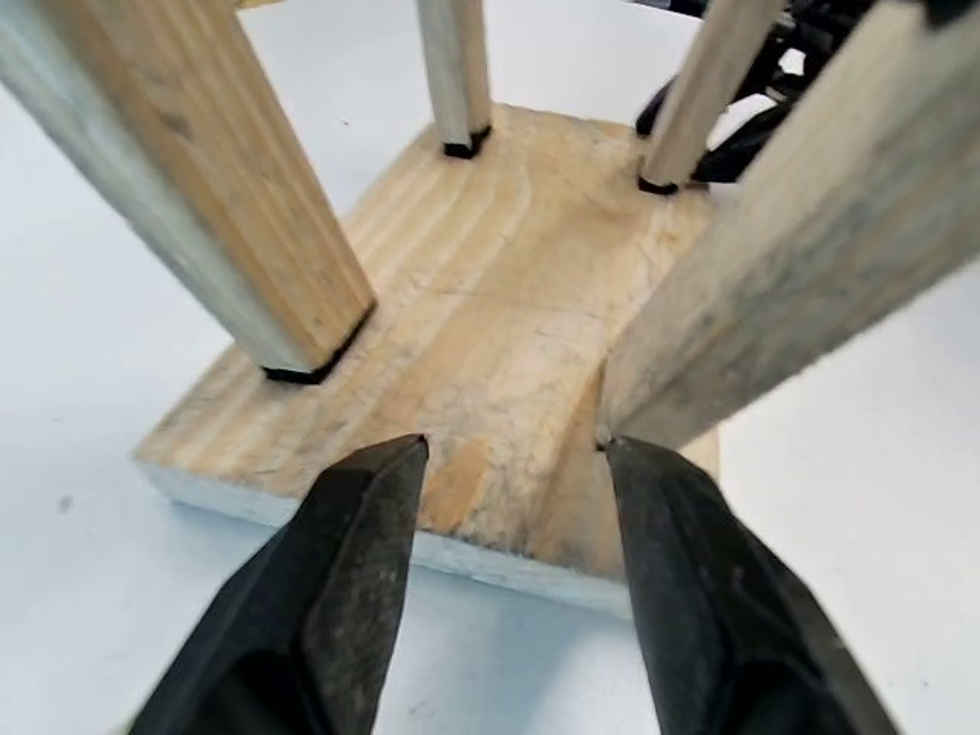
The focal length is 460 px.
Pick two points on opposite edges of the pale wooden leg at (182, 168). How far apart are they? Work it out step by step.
Physical span ≈ 4.1 cm
Edge pixels: (127, 218), (272, 90)
Span in pixels = √((272 − 127)² + (218 − 90)²) = 193 px
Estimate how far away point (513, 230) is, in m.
0.173
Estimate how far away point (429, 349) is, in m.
0.136
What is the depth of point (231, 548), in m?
0.122
